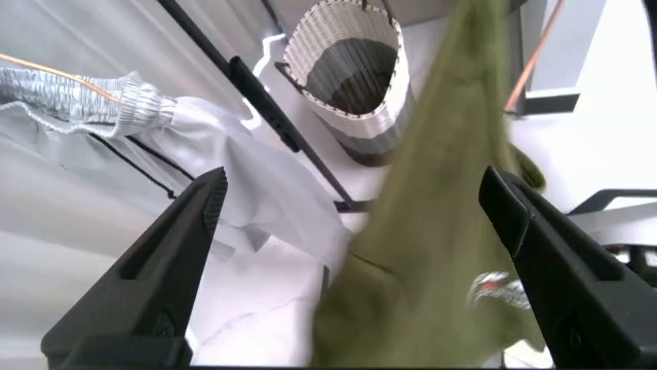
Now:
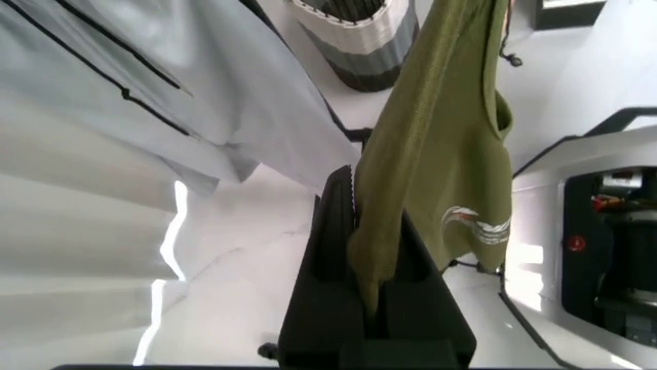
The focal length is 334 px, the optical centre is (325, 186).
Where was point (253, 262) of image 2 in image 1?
[262, 328]
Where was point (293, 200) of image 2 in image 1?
[302, 268]
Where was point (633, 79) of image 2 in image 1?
[615, 159]
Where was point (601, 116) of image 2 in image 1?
[589, 192]
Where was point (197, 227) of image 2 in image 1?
[210, 291]
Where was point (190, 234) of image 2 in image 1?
[203, 298]
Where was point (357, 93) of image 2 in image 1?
[363, 166]
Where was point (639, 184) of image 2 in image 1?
[627, 259]
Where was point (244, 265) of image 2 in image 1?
[254, 331]
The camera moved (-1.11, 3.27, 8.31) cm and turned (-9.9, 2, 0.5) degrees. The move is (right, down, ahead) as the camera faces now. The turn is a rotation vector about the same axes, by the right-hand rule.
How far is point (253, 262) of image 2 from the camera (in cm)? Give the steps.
Match in image 1: (262, 328)
Lens distortion: small
Without the rotation = (262, 328) rotated by (9.9, -2, -0.5) degrees = (255, 265)
Parallax in y = 265 - 262 = 3 px, too small to triangulate
Depth by eye ≈ 115.1 cm
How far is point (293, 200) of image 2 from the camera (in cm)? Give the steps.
Match in image 1: (302, 268)
Lens distortion: small
Without the rotation = (302, 268) rotated by (9.9, -2, -0.5) degrees = (291, 209)
Parallax in y = 209 - 200 = 9 px, too small to triangulate
Depth by eye ≈ 115.7 cm
